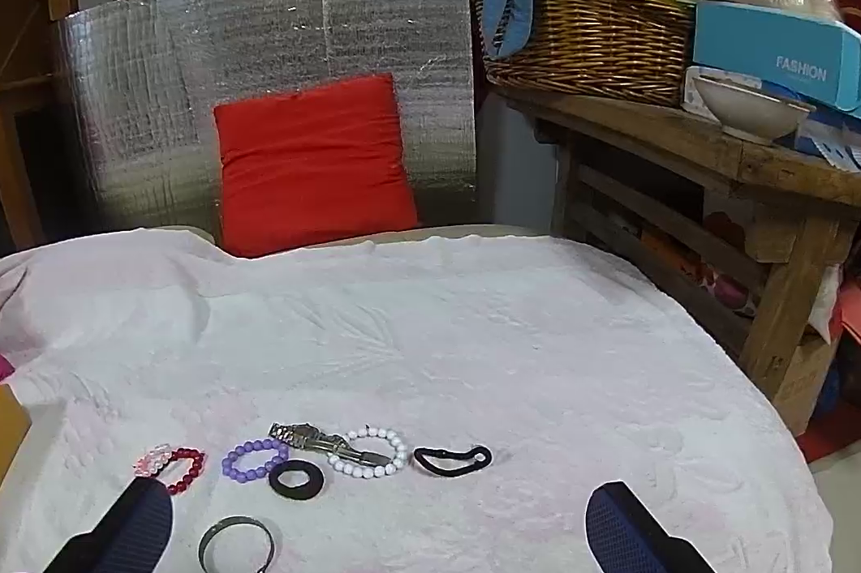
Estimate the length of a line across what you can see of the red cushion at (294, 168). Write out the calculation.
True size ≈ 39.5 cm
Edge pixels: (221, 182), (403, 149)
Size in pixels = sqrt((403 - 221)^2 + (182 - 149)^2) = 185 px
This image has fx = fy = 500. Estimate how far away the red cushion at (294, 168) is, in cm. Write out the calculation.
Depth = focal length * true size / size in pixels = 500 * 39.5 / 185 = 106.8 cm
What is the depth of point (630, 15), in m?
0.599
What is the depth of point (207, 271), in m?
0.782
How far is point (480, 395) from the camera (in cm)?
48.7
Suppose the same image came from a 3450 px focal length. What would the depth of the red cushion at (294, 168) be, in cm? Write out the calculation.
Depth = focal length * true size / size in pixels = 3450 * 39.5 / 185 = 736.6 cm
